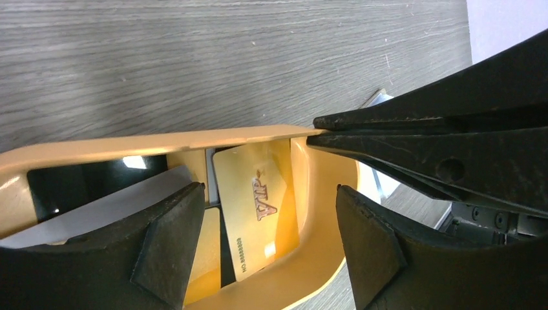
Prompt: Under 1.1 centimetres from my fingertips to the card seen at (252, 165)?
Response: No.

